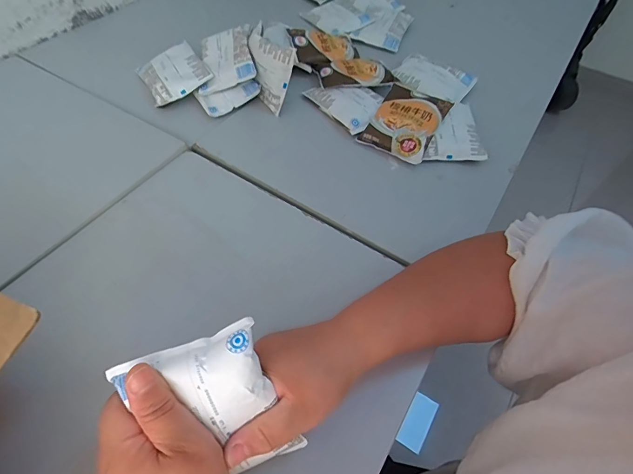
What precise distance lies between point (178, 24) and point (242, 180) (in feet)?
1.918

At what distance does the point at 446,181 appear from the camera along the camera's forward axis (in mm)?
511

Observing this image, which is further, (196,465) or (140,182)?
(140,182)

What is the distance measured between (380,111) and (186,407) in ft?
1.516

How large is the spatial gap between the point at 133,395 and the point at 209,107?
0.454 meters

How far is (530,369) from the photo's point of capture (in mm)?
309

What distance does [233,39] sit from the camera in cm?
57.6

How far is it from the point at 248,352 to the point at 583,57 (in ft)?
7.112

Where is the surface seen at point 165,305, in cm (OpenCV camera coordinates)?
(-15.5, 7.1, 38.3)

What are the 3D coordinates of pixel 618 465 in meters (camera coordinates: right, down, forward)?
(0.172, 0.130, 0.211)

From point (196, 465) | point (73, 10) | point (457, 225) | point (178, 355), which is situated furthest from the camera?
point (73, 10)

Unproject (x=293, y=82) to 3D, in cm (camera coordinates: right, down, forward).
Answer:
(-3.8, -26.2, 62.6)

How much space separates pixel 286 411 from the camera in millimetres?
260

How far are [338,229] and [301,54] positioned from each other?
0.362 m

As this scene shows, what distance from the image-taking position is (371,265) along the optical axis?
1.416 ft

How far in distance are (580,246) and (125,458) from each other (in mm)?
362

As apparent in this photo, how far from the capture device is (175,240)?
1.400 ft

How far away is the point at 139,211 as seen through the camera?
1.459 feet

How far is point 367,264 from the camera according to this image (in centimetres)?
43.3

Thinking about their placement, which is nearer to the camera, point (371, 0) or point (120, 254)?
point (120, 254)

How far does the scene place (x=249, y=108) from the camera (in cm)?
58.5

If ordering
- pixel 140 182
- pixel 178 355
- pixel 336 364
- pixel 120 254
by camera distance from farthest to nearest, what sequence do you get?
1. pixel 140 182
2. pixel 120 254
3. pixel 336 364
4. pixel 178 355

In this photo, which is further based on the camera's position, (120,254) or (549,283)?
(120,254)
